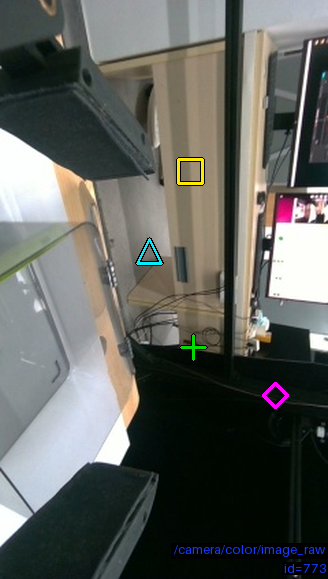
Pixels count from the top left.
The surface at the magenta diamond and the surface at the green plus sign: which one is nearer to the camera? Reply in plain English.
Looking at the surface at the magenta diamond and the surface at the green plus sign, the camera sits closer to the surface at the magenta diamond.
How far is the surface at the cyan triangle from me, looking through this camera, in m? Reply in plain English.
Along the camera's viewing axis, the surface at the cyan triangle is 2.10 metres out.
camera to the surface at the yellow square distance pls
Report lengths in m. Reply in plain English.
Along the camera's viewing axis, the surface at the yellow square is 1.33 metres out.
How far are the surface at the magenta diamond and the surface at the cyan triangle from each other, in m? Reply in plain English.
Between the surface at the magenta diamond and the surface at the cyan triangle, the distance is 1.23 metres.
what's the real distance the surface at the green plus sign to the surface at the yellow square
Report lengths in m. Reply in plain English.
The real-world distance between the surface at the green plus sign and the surface at the yellow square is approximately 1.01 metres.
